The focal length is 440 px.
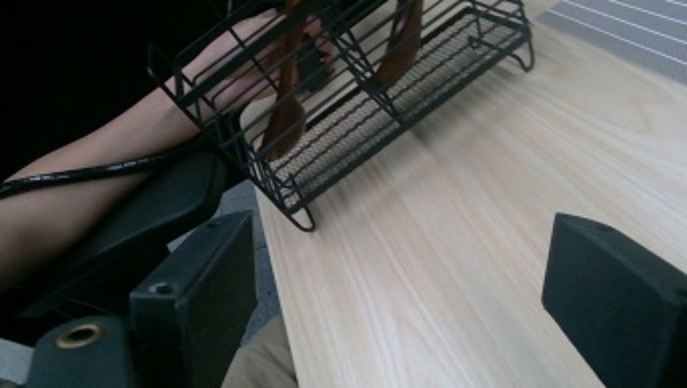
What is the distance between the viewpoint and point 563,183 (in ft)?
0.764

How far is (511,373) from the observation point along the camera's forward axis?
188mm

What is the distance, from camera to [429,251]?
25.3cm

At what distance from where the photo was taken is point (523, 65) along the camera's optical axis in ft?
0.991

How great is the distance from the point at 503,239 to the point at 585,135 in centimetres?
7.9

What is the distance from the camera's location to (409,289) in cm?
24.4

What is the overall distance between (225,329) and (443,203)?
0.681 feet

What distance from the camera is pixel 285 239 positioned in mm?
329

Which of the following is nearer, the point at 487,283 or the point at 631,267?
the point at 631,267

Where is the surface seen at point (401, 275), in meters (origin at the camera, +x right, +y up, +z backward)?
(0.034, -0.047, -0.252)

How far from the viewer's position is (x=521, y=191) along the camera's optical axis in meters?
0.244

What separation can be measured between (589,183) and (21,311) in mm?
508

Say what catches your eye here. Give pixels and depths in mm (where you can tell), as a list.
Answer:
- trailing cable [63, 179]
- utensils [285, 87]: 275 mm
- wire rack [375, 77]

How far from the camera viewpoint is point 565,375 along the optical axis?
0.176 metres

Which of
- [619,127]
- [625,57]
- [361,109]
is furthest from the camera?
[361,109]

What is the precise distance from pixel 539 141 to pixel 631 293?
0.208m

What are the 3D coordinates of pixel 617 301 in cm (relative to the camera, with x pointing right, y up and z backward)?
(4.8, -1.9, -7.4)

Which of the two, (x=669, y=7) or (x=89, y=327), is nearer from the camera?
(x=89, y=327)
